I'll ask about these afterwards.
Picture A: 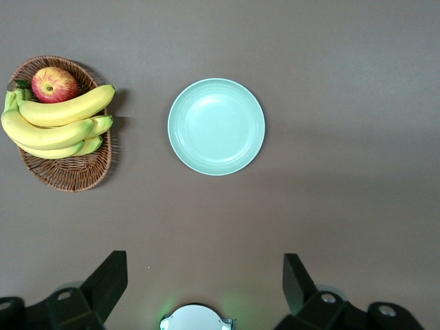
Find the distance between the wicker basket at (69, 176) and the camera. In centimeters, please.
60 cm

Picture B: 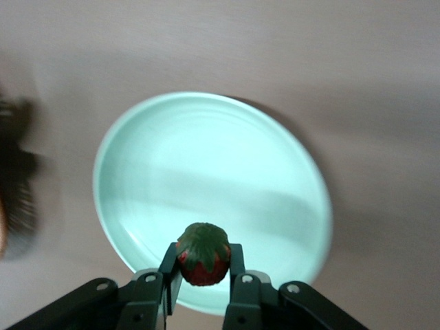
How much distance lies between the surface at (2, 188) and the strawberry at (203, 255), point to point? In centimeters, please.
31 cm

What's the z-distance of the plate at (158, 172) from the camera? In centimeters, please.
24 cm

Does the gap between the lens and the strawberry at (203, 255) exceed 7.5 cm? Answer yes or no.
Yes

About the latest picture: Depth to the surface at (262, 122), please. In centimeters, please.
18 cm

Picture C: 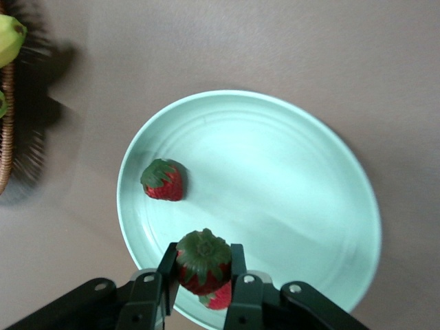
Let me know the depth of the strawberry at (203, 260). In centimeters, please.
14 cm

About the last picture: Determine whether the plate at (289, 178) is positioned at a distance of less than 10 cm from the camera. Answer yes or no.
No

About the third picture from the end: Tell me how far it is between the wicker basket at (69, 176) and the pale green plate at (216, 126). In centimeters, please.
35 cm

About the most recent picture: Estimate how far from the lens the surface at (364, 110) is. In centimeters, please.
17 cm

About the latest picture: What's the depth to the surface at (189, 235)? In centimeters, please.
15 cm

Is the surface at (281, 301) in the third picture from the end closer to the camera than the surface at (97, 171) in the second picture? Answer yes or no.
No

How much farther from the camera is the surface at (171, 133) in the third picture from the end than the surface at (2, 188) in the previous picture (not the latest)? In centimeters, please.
24 cm

